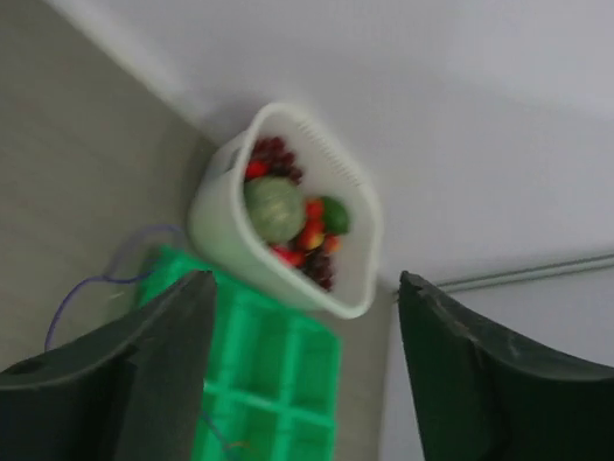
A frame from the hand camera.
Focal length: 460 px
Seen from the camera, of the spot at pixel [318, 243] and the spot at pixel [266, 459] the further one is the spot at pixel [318, 243].
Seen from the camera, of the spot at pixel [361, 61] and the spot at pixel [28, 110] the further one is the spot at pixel [361, 61].
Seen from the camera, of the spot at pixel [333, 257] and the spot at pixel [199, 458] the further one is the spot at pixel [333, 257].
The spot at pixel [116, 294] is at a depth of 62 centimetres.
